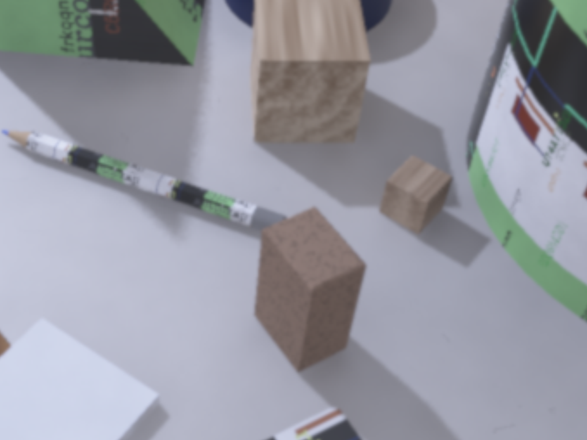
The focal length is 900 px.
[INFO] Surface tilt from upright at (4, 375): 90 deg
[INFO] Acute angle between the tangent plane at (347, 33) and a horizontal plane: 0 deg
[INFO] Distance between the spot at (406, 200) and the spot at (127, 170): 12 centimeters
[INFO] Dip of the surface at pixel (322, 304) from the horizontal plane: 90 deg
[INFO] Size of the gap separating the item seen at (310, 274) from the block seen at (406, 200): 6 centimeters
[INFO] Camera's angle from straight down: 42 deg
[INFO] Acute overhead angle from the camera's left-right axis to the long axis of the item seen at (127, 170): 21 deg
